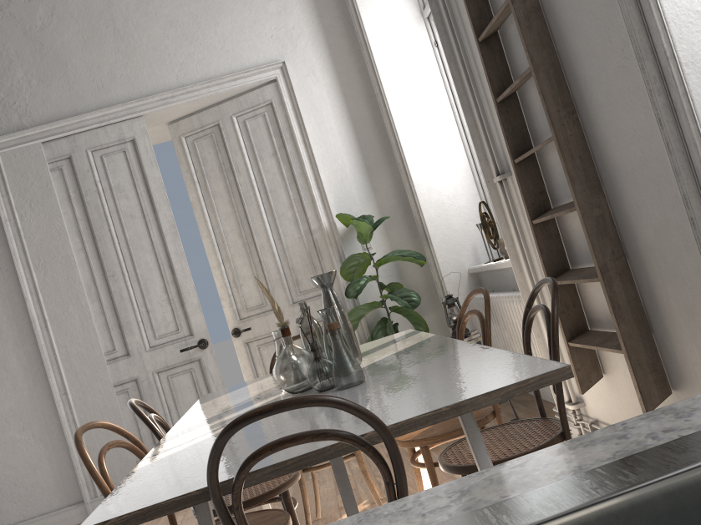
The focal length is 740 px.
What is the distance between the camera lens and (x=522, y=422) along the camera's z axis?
103 inches

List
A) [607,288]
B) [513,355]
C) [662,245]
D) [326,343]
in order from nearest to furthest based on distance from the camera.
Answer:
[513,355] → [662,245] → [607,288] → [326,343]

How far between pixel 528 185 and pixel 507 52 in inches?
21.6

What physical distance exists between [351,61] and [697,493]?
5.81 m

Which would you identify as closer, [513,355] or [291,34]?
[513,355]

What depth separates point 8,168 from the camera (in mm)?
5648

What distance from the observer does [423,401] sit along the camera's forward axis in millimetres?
1743

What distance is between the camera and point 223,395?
340 cm

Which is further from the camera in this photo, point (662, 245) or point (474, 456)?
point (662, 245)

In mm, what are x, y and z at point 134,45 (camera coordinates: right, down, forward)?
(-1674, -1688, 5776)

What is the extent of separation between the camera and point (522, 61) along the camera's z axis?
285 cm

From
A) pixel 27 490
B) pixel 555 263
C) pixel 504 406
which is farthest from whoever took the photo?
pixel 27 490

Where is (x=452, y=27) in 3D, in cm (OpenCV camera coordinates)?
(48, -110, 346)

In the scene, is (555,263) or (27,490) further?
(27,490)

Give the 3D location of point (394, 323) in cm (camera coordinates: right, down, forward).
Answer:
(34, 46, 561)

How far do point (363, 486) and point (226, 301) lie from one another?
8.03 ft

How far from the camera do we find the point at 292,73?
19.2ft

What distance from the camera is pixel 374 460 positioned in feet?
4.94

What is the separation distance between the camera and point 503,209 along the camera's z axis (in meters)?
3.63

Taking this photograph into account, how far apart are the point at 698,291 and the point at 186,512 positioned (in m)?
3.72

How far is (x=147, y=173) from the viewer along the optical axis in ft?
18.9

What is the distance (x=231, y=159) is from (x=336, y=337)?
3919mm

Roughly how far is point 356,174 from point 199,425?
355 cm
